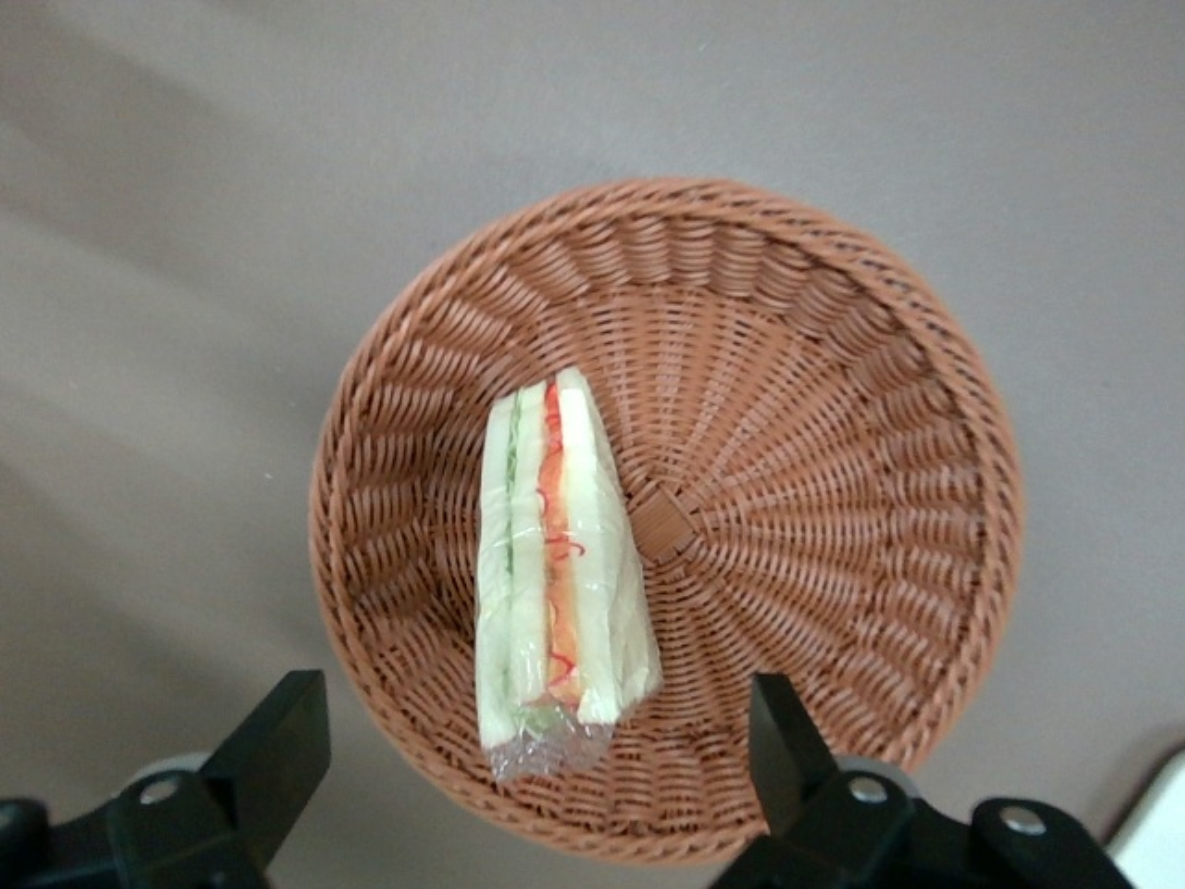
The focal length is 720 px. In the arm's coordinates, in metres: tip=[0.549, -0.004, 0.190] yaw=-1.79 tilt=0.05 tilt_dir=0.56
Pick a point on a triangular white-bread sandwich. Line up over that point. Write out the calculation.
Triangular white-bread sandwich: pixel (558, 562)
Where the gripper would land: (571, 568)
Error right in the image ~ -0.005 m
Error up in the image ~ 0.002 m
Image right, in the arm's axes = (cos(yaw), sin(yaw)) = (cos(-1.79), sin(-1.79)) = (-0.217, -0.976)
Image up, in the arm's axes = (-sin(yaw), cos(yaw)) = (0.976, -0.217)
Move = error right * image right + error up * image up = -0.005 * (-0.217, -0.976) + 0.002 * (0.976, -0.217) = (0.003, 0.004) m
Goal = tip + move = (0.549, -0.004) + (0.003, 0.004) = (0.552, 0.000) m
Length of the move = sqrt(0.003**2 + 0.004**2) = 0.005 m
Already lined up (within 0.02 m)? 0.005 < 0.02, so yes
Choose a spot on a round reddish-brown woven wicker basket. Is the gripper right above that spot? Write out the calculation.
Round reddish-brown woven wicker basket: pixel (815, 426)
Where the gripper would land: (571, 568)
Error right in the image ~ 0.105 m
Error up in the image ~ 0.042 m
Image right, in the arm's axes = (cos(yaw), sin(yaw)) = (cos(-1.79), sin(-1.79)) = (-0.217, -0.976)
Image up, in the arm's axes = (-sin(yaw), cos(yaw)) = (0.976, -0.217)
Move = error right * image right + error up * image up = 0.105 * (-0.217, -0.976) + 0.042 * (0.976, -0.217) = (0.018, -0.112) m
Goal = tip + move = (0.549, -0.004) + (0.018, -0.112) = (0.567, -0.116) m
Length of the move = sqrt(0.018**2 + (-0.112)**2) = 0.113 m
Lined up (within 0.02 m)? 0.113 >= 0.02, so no
